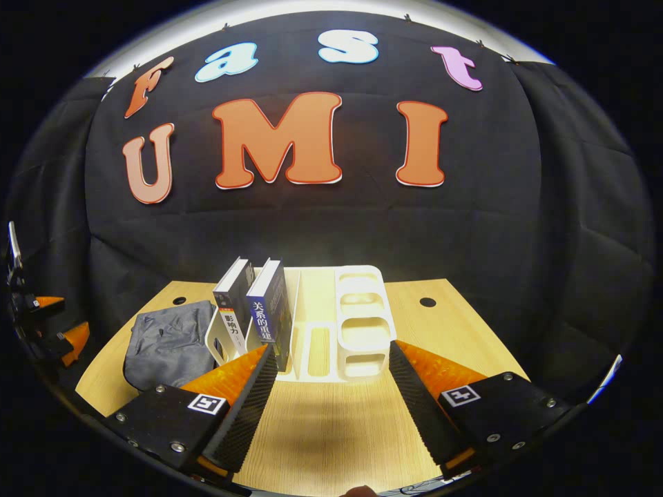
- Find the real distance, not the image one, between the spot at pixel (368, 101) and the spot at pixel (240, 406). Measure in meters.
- Approx. 0.684 m
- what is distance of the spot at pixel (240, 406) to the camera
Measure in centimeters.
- Approx. 6.8 cm
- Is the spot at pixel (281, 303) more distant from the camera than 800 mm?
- No
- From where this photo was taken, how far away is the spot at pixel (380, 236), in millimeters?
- Approx. 664 mm
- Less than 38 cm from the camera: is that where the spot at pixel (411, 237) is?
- No
